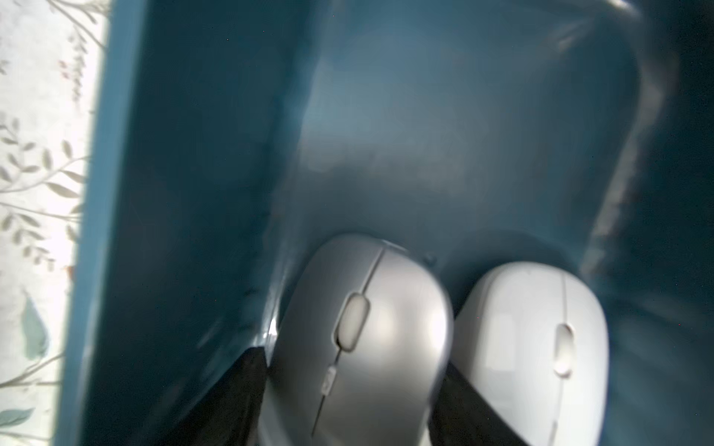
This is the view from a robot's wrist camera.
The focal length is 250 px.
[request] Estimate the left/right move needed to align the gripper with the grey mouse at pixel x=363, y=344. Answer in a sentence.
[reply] The left/right gap between the gripper fingers and the grey mouse at pixel x=363, y=344 measures 0.4 cm right.
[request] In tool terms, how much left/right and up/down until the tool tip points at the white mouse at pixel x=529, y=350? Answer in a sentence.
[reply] Lining up the fingers on the white mouse at pixel x=529, y=350 means moving them 6.4 cm right and 0.9 cm up.
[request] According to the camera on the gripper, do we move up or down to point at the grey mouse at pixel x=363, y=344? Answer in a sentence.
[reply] In image space, the end effector points at the grey mouse at pixel x=363, y=344 after moving up.
